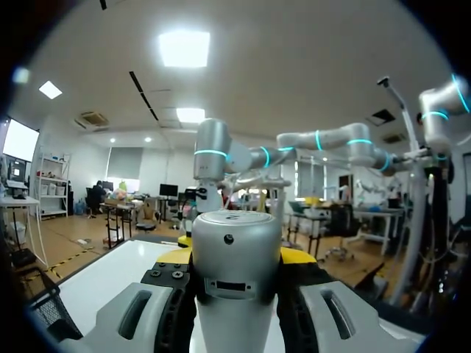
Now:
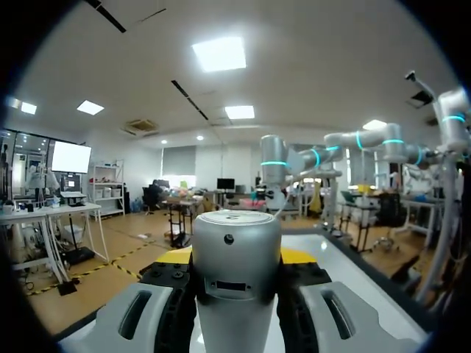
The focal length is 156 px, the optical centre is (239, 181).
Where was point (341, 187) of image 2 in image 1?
[289, 197]
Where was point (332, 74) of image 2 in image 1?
[292, 85]
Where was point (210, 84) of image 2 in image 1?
[166, 80]
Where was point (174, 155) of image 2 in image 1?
[120, 156]
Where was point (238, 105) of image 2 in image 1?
[191, 107]
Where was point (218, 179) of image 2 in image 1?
[162, 185]
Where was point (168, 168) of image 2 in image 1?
[113, 169]
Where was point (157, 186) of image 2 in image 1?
[100, 188]
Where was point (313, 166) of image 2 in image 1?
[262, 167]
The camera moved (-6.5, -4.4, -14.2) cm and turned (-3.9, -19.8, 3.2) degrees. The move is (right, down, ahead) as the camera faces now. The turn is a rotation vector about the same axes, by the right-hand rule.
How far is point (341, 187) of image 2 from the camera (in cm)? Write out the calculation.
In image 1: (289, 197)
Lens distortion: too large to triangulate
Depth by eye ≈ 447.0 cm
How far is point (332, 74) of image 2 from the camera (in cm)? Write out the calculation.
In image 1: (292, 85)
Lens distortion: too large to triangulate
Depth by eye ≈ 163.5 cm
